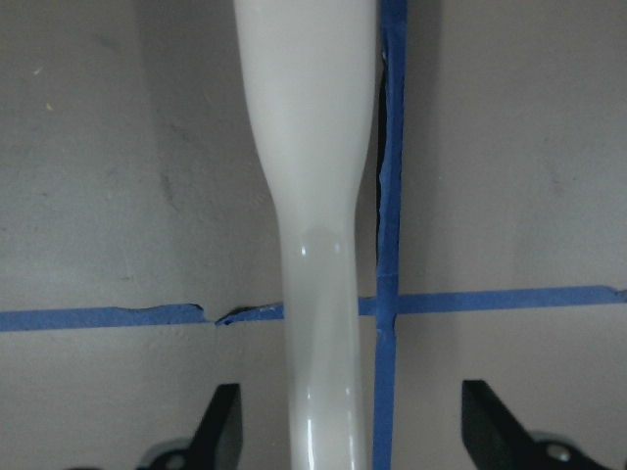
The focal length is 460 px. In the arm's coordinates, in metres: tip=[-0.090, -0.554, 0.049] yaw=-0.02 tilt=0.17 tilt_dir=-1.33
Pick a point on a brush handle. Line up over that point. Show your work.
Brush handle: pixel (306, 49)
Going straight down, the gripper lands at: (349, 400)
Offset right in the picture ≈ -0.012 m
Offset up in the picture ≈ 0.114 m
Picture right, in the arm's axes = (cos(yaw), sin(yaw)) = (cos(-0.02), sin(-0.02)) = (1.000, -0.020)
Picture up, in the arm's axes = (-sin(yaw), cos(yaw)) = (0.020, 1.000)
Move = offset right × picture right + offset up × picture up = -0.012 × (1.000, -0.020) + 0.114 × (0.020, 1.000) = (-0.010, 0.114) m
New position = tip + move = (-0.090, -0.554) + (-0.010, 0.114) = (-0.100, -0.440) m
Distance to move = √((-0.010)² + 0.114²) = 0.114 m
Lined up before moving (within 0.02 m)? 0.114 ≥ 0.02, so no
